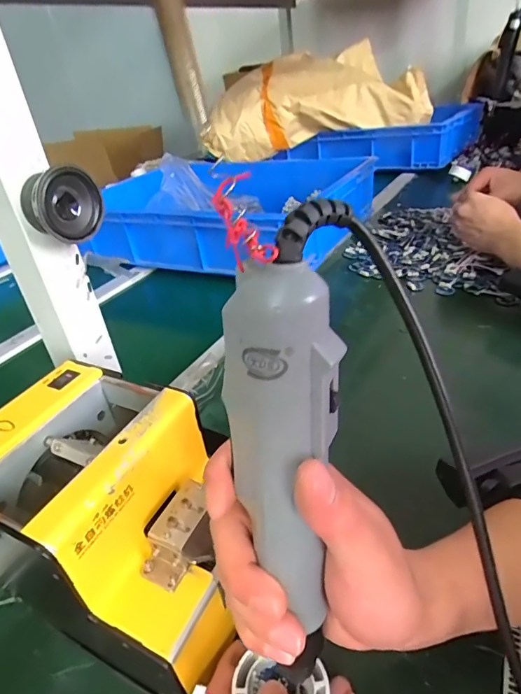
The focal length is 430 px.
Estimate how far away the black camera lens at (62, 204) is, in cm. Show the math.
Opposite edges: (20, 203), (103, 203)
Physical size ~ 6.1 cm
Size in pixels = 103 - 20 = 83 px
Depth = focal length * physical size / size in pixels = 430 * 6.1 / 83 = 31.6 cm
